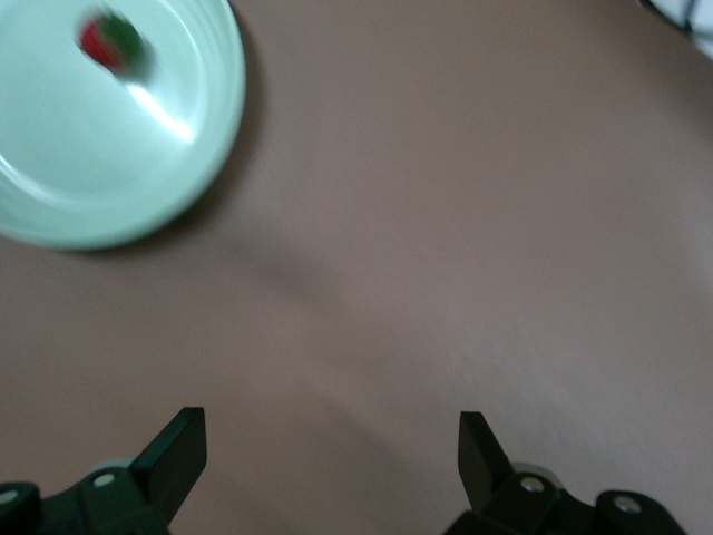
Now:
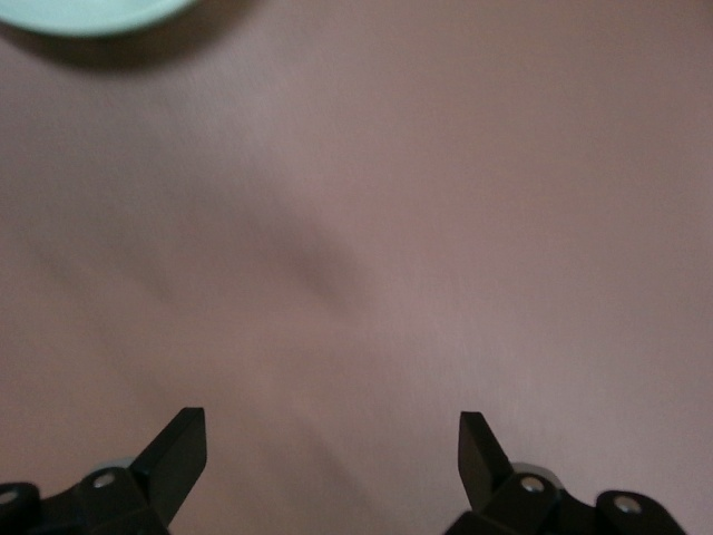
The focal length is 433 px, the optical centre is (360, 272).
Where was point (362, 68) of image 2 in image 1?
[356, 210]
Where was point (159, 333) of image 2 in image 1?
[226, 475]
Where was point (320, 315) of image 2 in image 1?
[362, 431]
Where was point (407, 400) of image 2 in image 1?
[452, 489]
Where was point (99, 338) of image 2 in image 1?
hidden
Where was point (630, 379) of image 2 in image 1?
[650, 430]
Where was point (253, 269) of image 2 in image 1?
[296, 403]
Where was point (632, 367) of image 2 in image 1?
[650, 419]
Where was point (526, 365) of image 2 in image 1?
[552, 436]
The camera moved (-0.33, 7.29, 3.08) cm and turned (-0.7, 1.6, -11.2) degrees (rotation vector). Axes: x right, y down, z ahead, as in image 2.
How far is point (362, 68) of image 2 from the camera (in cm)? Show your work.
Match in image 1: (356, 210)
Lens distortion: small
Corrected for the turn = (356, 210) rotated by (0.7, -1.6, 11.2) degrees = (357, 204)
Disparity in y = 204 - 68 = 136 px
Pixels from centre = 204 - 272 = -68 px
Depth = (focal length * move down - pixels from centre * move ahead) / disparity = (433 * 7.29 - (-68) * 3.08) / 136 = (3156.57 - (-209.44)) / 136 = 3366.01 / 136 = 24.8 cm
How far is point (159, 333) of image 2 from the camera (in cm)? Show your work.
Match in image 1: (226, 475)
Lens distortion: small
Corrected for the turn = (226, 475) rotated by (0.7, -1.6, 11.2) degrees = (177, 440)
Disparity in y = 440 - 333 = 107 px
Pixels from centre = 440 - 272 = 168 px
Depth = (focal length * move down - pixels from centre * move ahead) / disparity = (433 * 7.29 - 168 * 3.08) / 107 = (3156.57 - 517.44) / 107 = 2639.13 / 107 = 24.7 cm
